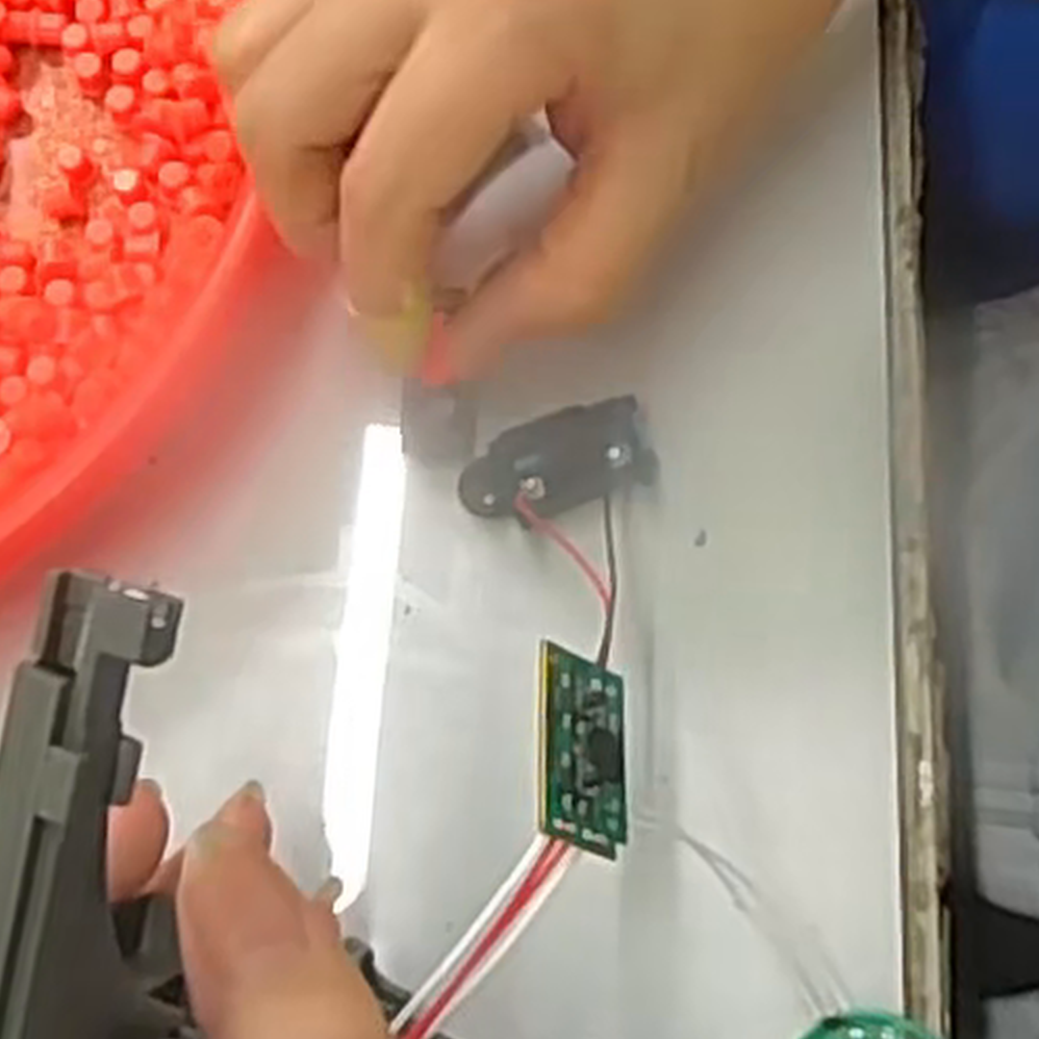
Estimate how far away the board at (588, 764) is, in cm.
21.5
